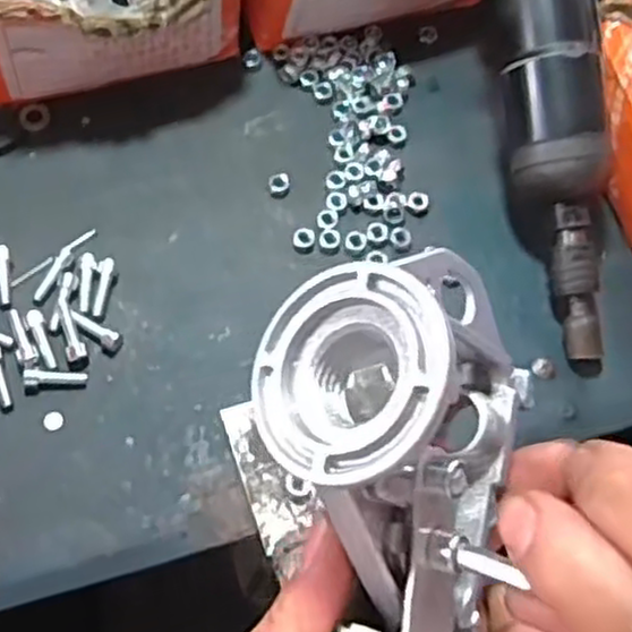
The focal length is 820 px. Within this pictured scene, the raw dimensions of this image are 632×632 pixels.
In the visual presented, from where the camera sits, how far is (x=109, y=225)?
1.208 feet

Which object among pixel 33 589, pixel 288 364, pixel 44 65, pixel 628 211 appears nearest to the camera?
pixel 288 364

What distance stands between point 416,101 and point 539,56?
7.5 centimetres

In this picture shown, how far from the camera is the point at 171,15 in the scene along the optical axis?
1.131ft

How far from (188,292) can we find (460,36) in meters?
0.20

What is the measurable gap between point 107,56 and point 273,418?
0.25 meters

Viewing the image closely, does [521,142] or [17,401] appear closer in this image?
[17,401]

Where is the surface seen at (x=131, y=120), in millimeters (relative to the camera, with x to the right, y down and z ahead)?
(-91, -96, 392)

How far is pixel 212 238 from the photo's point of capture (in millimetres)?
377

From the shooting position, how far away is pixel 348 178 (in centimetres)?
39.2

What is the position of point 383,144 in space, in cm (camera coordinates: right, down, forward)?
(3.1, -8.4, 40.3)

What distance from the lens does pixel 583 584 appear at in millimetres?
160

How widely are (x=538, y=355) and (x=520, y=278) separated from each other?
0.04 meters

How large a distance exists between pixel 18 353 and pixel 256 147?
150 millimetres

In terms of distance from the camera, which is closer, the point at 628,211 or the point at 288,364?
the point at 288,364

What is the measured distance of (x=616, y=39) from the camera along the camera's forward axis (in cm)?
38.2

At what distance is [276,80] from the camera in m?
0.41

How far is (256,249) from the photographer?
0.38 meters

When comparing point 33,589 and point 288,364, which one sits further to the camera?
point 33,589

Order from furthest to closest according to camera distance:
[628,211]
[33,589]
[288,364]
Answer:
[628,211] → [33,589] → [288,364]

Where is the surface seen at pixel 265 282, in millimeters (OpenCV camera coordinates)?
(-24, -16, 372)

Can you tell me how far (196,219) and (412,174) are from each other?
106mm

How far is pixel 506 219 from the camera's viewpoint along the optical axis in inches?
15.70
